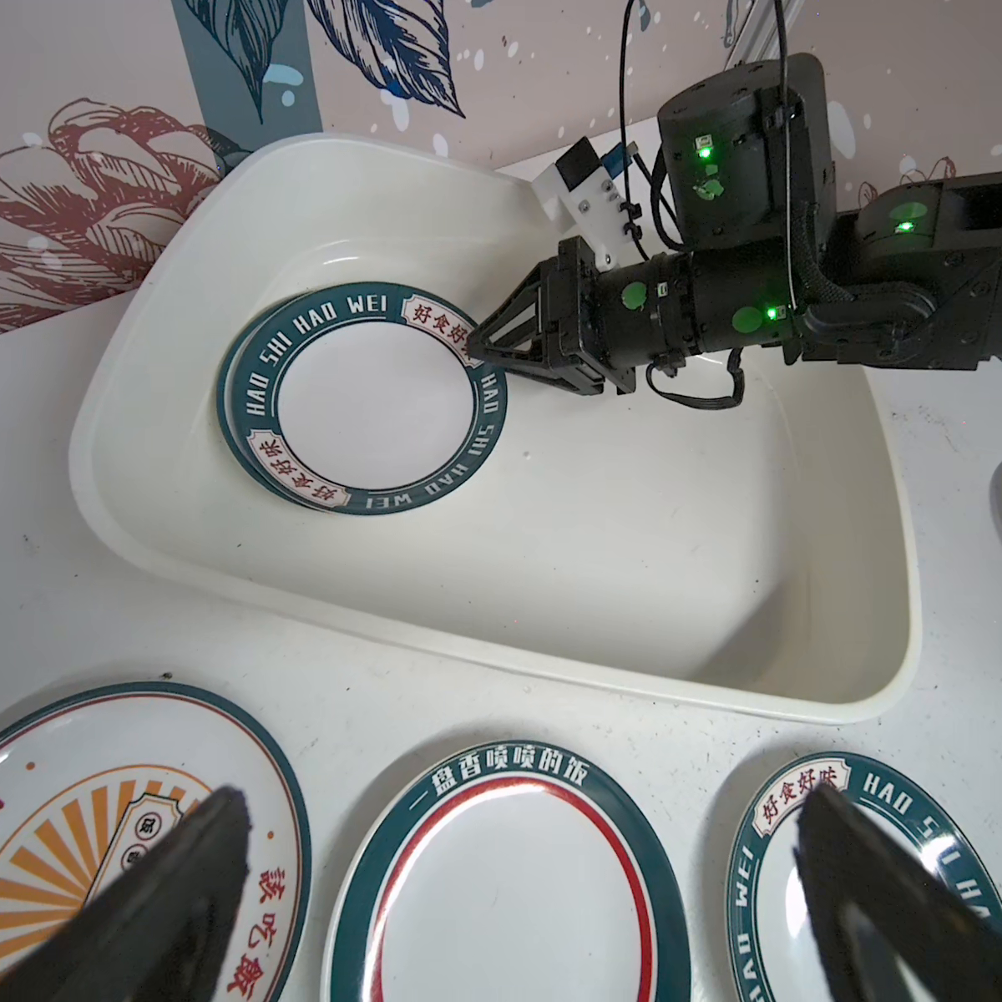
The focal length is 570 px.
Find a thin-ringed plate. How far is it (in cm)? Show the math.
Location: (511, 895)
Endpoints: (352, 870), (670, 870)
Span in pixels = 670 - 352 = 318 px
Physical span: about 16.6 cm
Depth = focal length * physical span / span in pixels = 570 * 16.6 / 318 = 29.8 cm
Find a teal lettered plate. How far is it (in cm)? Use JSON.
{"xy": [361, 412], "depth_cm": 39.6}
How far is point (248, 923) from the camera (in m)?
0.266
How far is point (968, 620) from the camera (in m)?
0.442
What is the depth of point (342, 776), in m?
0.306
